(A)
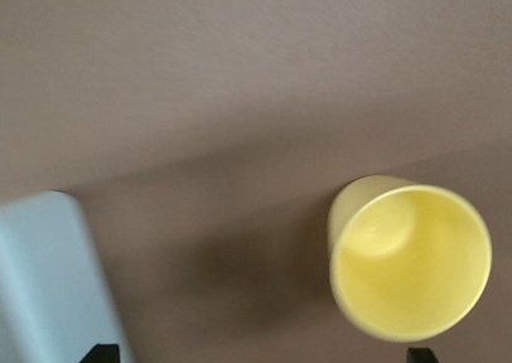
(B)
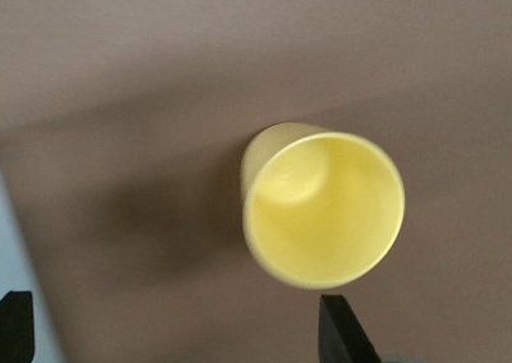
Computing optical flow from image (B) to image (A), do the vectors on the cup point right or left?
right
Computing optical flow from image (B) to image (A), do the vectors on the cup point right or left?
right
